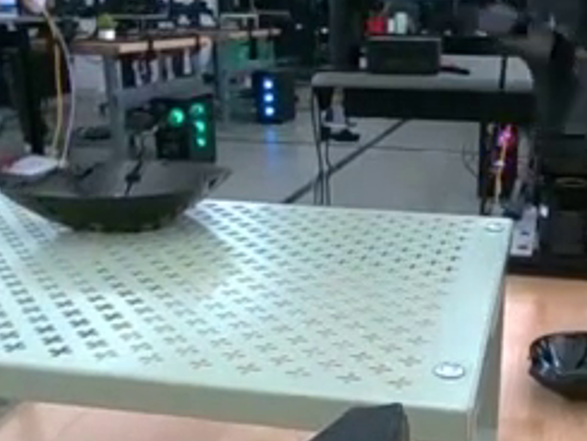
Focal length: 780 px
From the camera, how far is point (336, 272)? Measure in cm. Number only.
33.2

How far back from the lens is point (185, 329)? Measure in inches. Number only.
10.7

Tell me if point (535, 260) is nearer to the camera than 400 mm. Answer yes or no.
no

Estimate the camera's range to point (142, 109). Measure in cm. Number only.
390.4

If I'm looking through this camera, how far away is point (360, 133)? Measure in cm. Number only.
133.5

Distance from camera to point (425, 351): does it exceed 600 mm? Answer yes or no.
no

